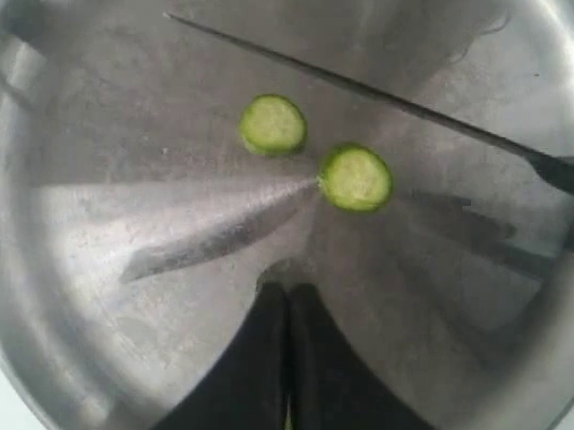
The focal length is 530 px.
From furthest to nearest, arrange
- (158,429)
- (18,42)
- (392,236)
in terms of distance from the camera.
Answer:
(392,236), (18,42), (158,429)

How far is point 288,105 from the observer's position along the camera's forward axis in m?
0.20

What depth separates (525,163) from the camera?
0.22 metres

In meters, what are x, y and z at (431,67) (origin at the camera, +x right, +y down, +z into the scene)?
(0.059, -0.061, 0.215)

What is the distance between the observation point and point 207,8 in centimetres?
19.8

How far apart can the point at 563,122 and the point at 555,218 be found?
1.59 inches

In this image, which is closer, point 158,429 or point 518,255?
point 158,429

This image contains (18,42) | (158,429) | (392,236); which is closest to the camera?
(158,429)

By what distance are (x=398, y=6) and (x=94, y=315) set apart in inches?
6.62

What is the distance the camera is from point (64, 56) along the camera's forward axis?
18.8 cm

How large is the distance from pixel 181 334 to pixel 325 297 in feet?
0.18

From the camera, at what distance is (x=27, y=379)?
185 mm

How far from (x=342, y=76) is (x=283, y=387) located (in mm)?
148

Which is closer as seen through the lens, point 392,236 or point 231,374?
point 231,374

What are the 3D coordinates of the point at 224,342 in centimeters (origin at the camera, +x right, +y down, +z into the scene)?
(-2.3, 4.8, 20.3)

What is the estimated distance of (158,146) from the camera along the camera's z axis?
0.20 m

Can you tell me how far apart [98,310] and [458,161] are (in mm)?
152

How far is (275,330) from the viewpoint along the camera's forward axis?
0.312 ft

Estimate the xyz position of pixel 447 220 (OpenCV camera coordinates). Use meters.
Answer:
(0.066, 0.002, 0.217)

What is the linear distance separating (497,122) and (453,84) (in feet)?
0.08

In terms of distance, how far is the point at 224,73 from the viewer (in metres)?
0.20

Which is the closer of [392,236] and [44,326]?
[44,326]

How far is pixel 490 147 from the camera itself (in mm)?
220
